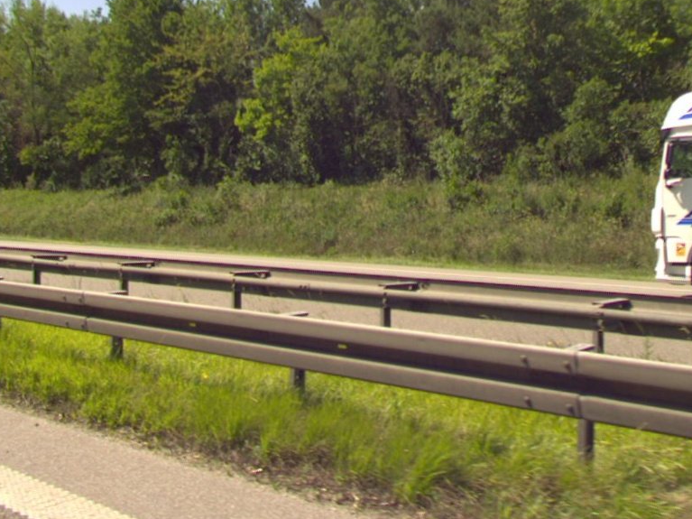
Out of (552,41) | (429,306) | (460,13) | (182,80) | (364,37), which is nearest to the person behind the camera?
(429,306)

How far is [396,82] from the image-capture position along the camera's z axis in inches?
1731

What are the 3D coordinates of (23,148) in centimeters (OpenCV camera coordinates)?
(-2157, -726, 5970)

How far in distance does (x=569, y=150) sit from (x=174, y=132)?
2450 cm

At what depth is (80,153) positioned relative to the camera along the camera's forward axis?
187 feet

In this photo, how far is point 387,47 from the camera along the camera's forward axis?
4586cm

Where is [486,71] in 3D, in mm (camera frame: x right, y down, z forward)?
(5714, -7394, 36039)

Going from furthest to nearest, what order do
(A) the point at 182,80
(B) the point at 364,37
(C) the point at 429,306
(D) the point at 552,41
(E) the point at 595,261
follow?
1. (A) the point at 182,80
2. (B) the point at 364,37
3. (D) the point at 552,41
4. (E) the point at 595,261
5. (C) the point at 429,306

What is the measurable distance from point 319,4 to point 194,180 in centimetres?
1744

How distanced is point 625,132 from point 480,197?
5.75 metres

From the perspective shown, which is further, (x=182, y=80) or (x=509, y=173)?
(x=182, y=80)

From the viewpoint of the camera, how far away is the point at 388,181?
3858cm

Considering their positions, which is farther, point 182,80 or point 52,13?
point 52,13

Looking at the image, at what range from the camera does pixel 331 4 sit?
53448 millimetres

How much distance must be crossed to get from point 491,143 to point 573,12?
6293 millimetres

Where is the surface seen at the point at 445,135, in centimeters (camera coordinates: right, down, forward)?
(449, -544, 4046)

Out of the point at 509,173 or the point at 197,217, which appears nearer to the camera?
the point at 509,173

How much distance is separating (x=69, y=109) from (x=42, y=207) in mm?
8718

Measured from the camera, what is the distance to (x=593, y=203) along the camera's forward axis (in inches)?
1201

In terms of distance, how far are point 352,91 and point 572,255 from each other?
18484 mm

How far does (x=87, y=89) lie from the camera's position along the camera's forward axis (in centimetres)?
6195

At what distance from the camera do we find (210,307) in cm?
1257

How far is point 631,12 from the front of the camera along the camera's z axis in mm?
37266
